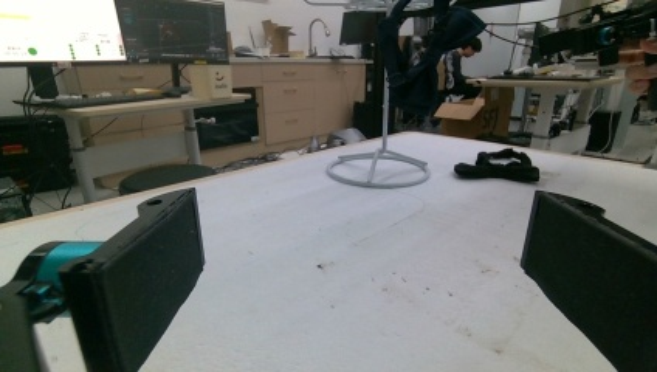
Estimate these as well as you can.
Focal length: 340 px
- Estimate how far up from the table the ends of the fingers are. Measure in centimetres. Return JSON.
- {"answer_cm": 9.1}
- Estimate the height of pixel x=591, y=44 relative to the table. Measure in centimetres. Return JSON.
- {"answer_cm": 15.7}
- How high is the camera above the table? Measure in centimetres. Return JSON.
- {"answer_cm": 13.6}
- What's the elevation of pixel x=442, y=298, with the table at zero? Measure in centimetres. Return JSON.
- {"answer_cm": 0.0}
